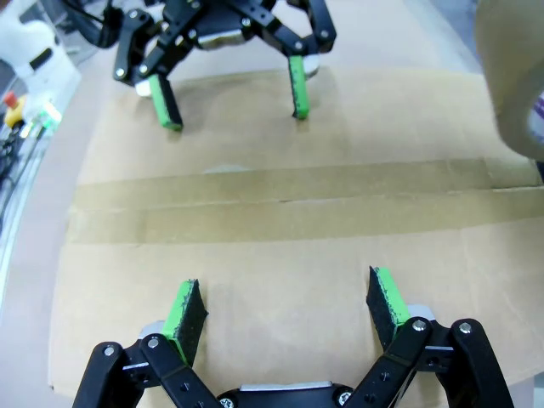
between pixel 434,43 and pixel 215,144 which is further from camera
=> pixel 434,43
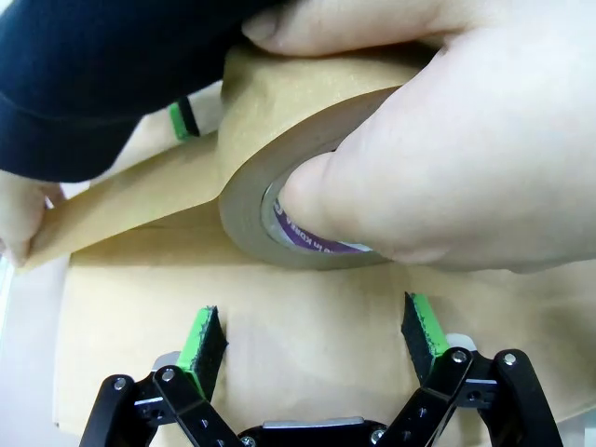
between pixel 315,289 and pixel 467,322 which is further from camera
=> pixel 315,289
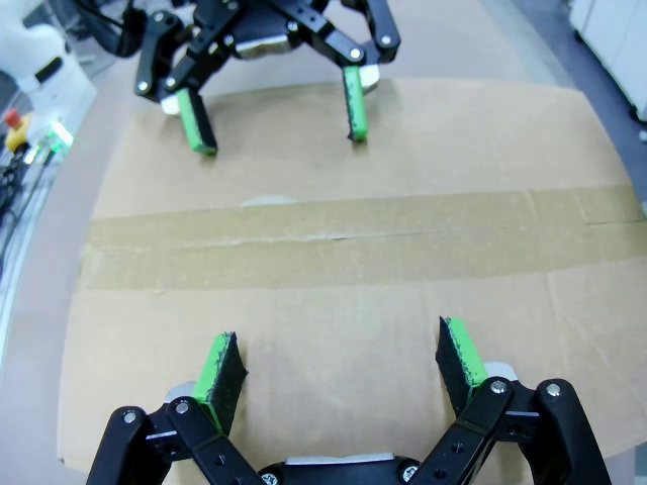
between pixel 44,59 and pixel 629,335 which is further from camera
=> pixel 44,59
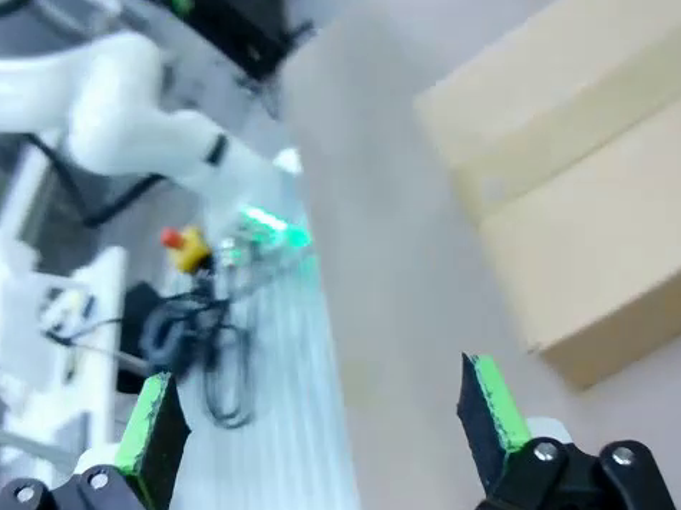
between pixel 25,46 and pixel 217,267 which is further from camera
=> pixel 25,46
